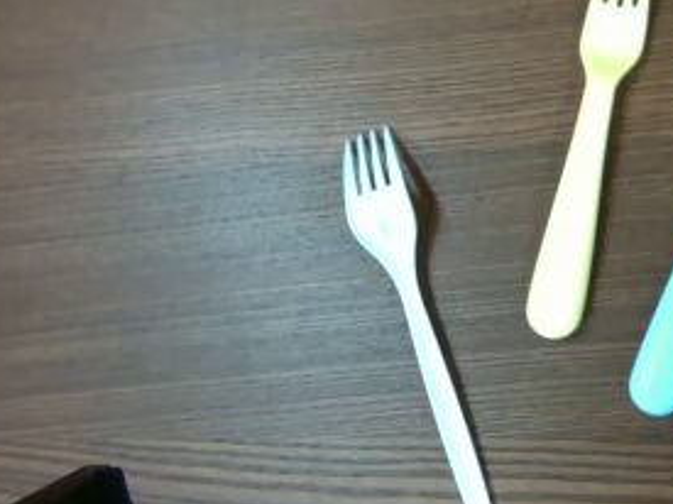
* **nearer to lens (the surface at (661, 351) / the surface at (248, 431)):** The surface at (661, 351).
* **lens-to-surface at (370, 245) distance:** 33 cm.
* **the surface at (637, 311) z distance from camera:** 29 cm.
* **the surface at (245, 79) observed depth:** 37 cm.
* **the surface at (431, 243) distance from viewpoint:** 33 cm.
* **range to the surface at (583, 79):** 31 cm.
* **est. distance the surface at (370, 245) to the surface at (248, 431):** 10 cm.
